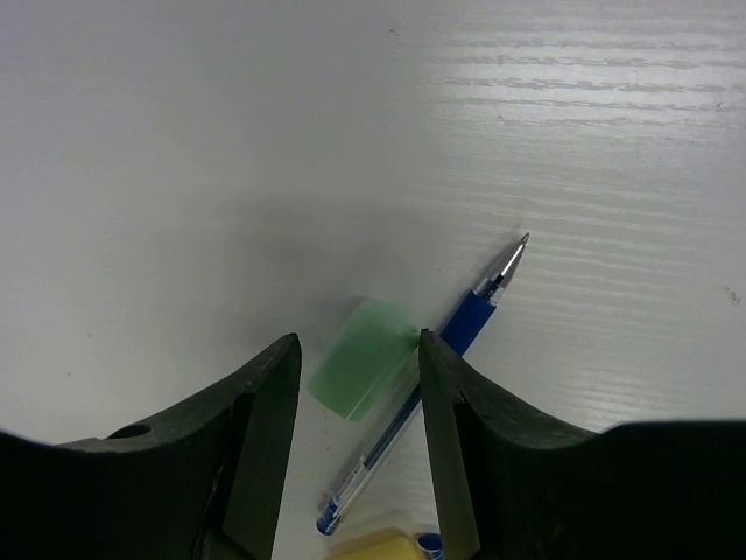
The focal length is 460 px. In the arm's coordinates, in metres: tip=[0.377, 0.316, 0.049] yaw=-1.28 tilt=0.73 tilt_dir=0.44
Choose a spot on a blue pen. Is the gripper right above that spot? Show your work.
Blue pen: at (478, 306)
Where the gripper would land: (364, 333)
Gap right in the picture ≈ 0.038 m
Gap up in the picture ≈ 0.009 m
Picture right, in the arm's axes = (cos(yaw), sin(yaw)) = (cos(-1.28), sin(-1.28)) = (0.287, -0.958)
Picture up, in the arm's axes = (-sin(yaw), cos(yaw)) = (0.958, 0.287)
Move = gap right * picture right + gap up * picture up = 0.038 * (0.287, -0.958) + 0.009 * (0.958, 0.287) = (0.020, -0.034) m
Target = tip + move = (0.377, 0.316) + (0.020, -0.034) = (0.397, 0.282) m
Length of the move = sqrt(0.020^2 + (-0.034)^2) = 0.039 m
Lined up (within 0.02 m)? 0.039 >= 0.02, so no
